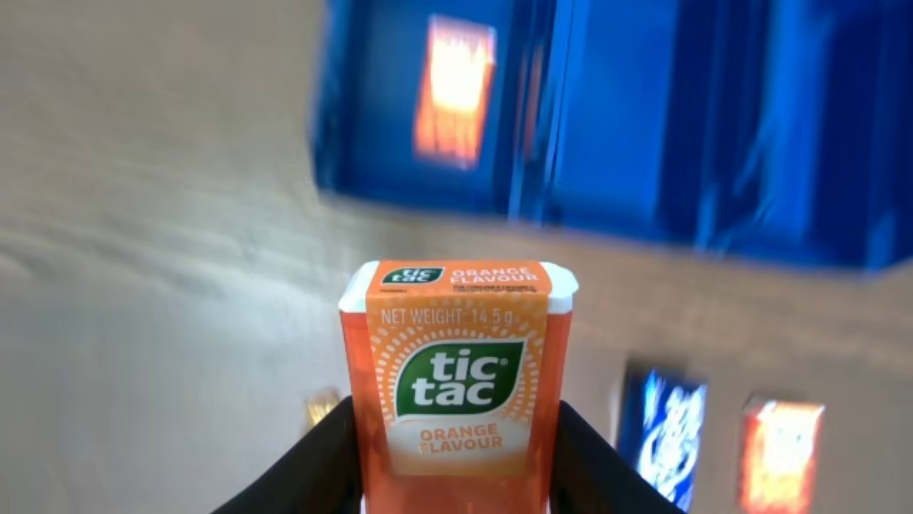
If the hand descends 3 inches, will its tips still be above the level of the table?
yes
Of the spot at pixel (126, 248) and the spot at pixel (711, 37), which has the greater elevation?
the spot at pixel (711, 37)
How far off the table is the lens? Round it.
10 inches
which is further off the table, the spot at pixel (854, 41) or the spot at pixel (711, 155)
the spot at pixel (711, 155)
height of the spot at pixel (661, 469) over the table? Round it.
1 inch
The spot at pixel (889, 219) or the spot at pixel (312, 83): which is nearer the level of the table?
the spot at pixel (312, 83)
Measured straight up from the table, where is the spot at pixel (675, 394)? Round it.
1 inch
